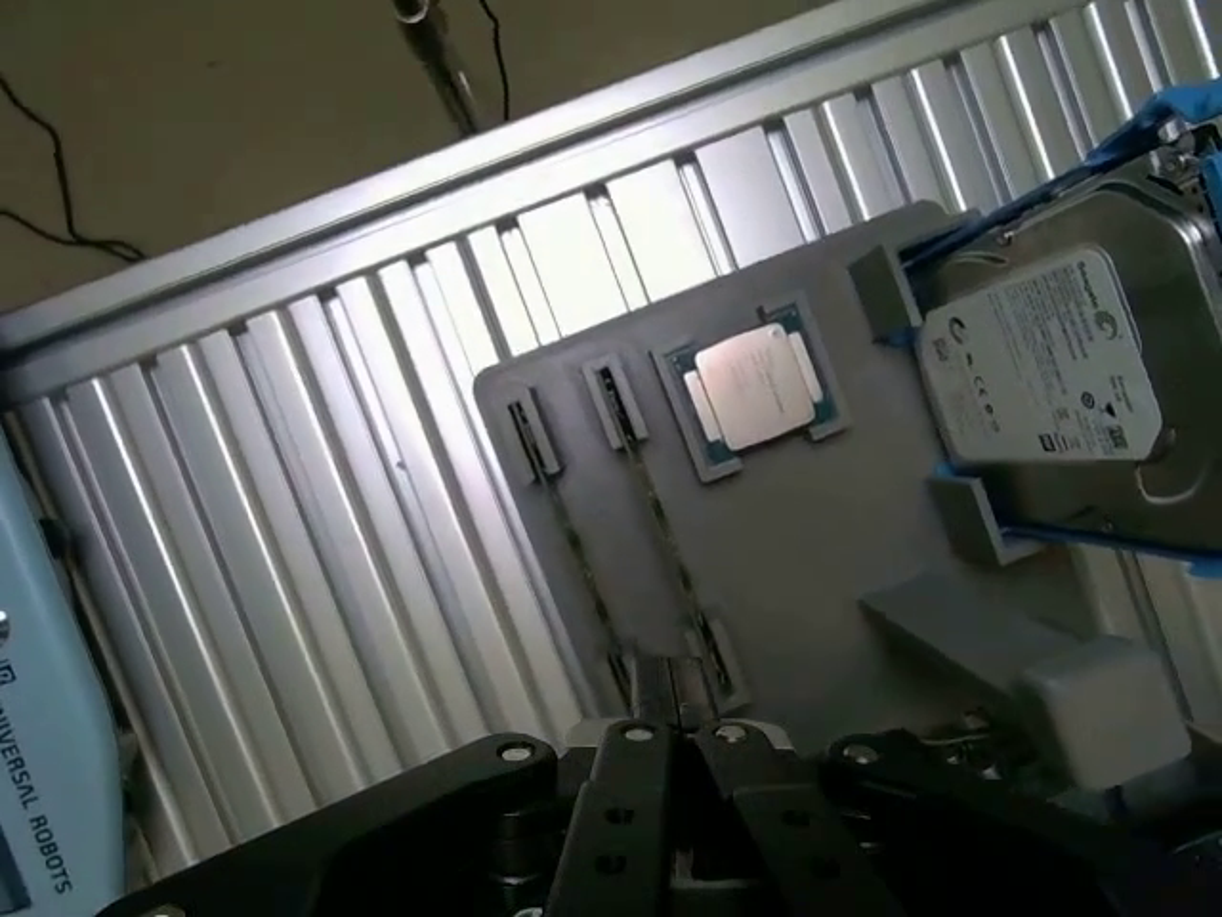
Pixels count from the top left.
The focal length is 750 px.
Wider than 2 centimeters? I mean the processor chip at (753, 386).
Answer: Yes
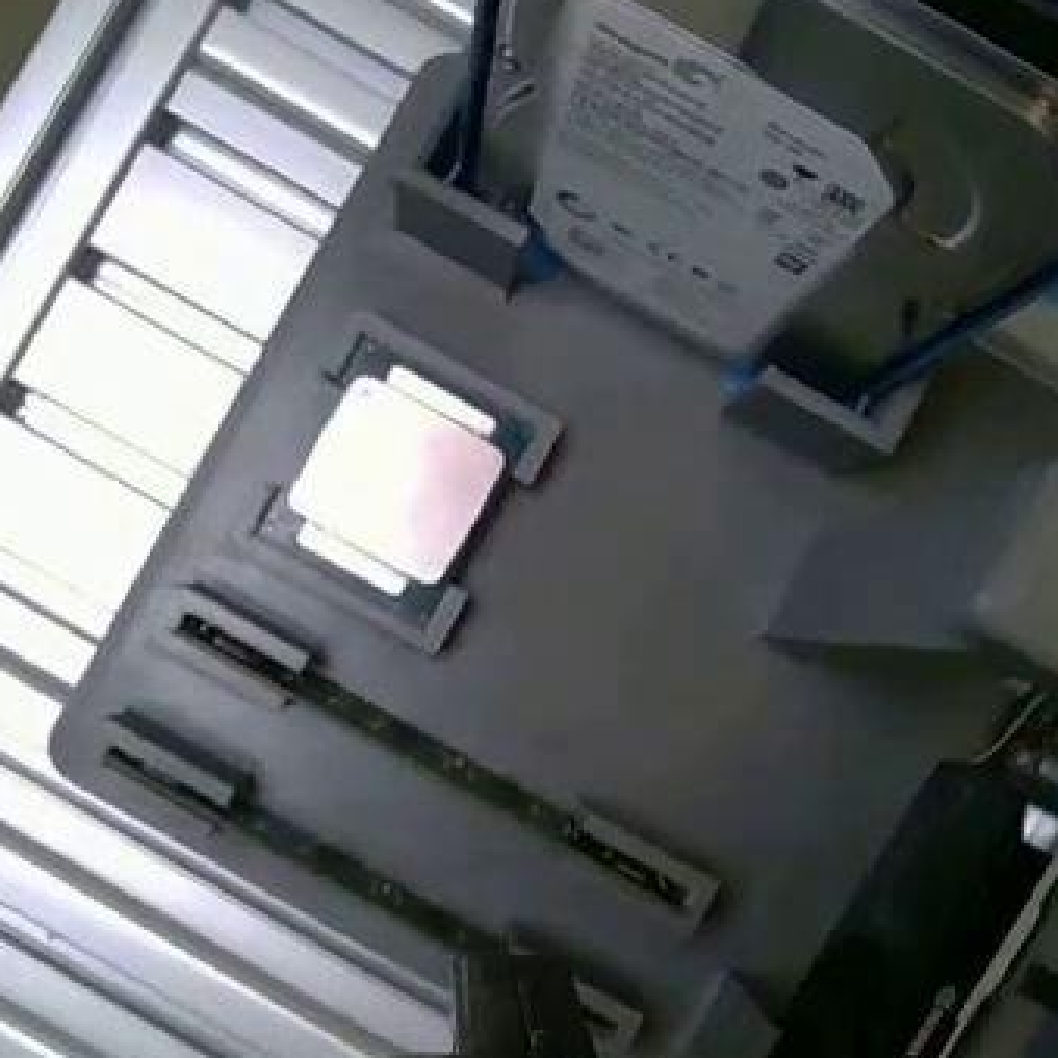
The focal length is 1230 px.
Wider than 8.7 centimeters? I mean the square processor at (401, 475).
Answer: No
